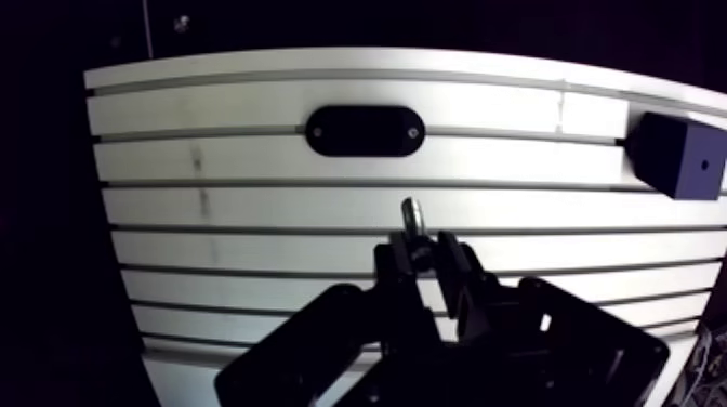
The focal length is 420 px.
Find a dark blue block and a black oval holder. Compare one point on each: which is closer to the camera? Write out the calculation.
Dark blue block: at (678, 155), depth ≈ 29.4 cm
Black oval holder: at (365, 130), depth ≈ 35.1 cm
Comparison: 29.4 < 35.1
Answer: dark blue block
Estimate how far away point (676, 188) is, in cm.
30.1
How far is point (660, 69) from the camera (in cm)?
33.3
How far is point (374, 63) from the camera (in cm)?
34.1
